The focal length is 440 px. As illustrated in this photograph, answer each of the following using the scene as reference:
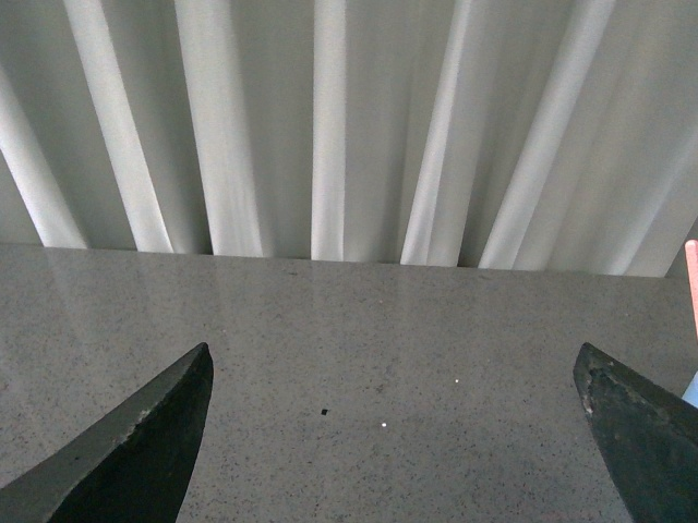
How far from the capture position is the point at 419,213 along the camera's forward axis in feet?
1.983

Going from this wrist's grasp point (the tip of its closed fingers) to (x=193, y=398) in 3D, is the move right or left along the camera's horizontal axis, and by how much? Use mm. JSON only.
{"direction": "left", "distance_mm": 40}

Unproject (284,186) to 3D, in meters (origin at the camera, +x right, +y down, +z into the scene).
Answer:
(-0.092, -0.116, 0.620)

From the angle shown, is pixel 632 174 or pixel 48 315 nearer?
pixel 48 315

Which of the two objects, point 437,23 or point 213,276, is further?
point 213,276

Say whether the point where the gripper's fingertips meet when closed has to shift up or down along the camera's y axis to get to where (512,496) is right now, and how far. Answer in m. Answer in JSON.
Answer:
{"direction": "down", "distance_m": 0.167}

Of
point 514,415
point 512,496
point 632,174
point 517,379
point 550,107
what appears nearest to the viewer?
point 512,496

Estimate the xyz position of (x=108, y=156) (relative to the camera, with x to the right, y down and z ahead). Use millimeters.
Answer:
(-330, -153, 593)

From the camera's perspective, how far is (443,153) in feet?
1.788

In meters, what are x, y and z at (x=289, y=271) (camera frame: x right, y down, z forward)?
(-0.085, 0.006, 0.630)

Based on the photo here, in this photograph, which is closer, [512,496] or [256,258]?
[512,496]

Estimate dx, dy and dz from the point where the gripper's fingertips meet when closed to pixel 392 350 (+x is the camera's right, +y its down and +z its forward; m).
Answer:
(0.041, 0.073, 0.396)

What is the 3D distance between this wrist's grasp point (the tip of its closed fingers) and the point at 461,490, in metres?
0.316

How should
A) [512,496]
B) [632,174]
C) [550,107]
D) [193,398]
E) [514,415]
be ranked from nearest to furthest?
1. [193,398]
2. [512,496]
3. [514,415]
4. [550,107]
5. [632,174]

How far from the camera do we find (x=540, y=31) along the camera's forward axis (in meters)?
0.495

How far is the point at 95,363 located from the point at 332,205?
341 millimetres

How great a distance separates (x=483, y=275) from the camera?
0.640m

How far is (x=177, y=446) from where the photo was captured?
8.1cm

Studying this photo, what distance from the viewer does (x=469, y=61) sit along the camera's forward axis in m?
0.480

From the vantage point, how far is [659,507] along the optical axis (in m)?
0.075

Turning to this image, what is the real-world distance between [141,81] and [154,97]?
24 mm

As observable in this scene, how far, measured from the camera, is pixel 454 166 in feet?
1.834

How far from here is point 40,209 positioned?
0.627 metres

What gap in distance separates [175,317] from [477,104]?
0.448m

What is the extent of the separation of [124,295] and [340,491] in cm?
39.0

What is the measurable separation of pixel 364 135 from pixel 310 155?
8.4 centimetres

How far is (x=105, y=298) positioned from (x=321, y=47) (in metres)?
0.413
